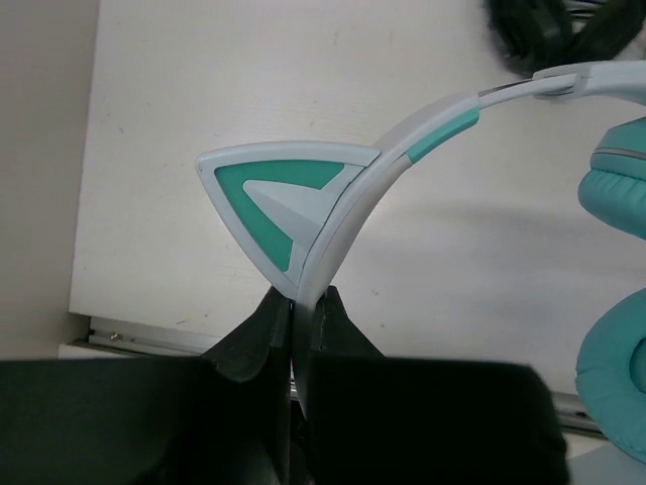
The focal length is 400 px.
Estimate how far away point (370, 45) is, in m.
0.46
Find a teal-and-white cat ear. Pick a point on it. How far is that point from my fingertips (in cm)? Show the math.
Where the fingertips would meet: at (306, 290), depth: about 14.9 cm
Teal-and-white cat ear: at (275, 192), depth: about 11.7 cm
Ahead = object depth - fingertip depth = 11.7 - 14.9 = -3.2 cm
Right of the fingertips: about -0.8 cm
Down from the fingertips: about -3.2 cm
Straight-line distance = sqrt(ahead^2 + right^2 + down^2) = sqrt((-3.2)^2 + (-0.8)^2 + (-3.2)^2) = 4.6 cm
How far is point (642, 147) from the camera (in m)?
0.12
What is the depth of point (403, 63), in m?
0.45
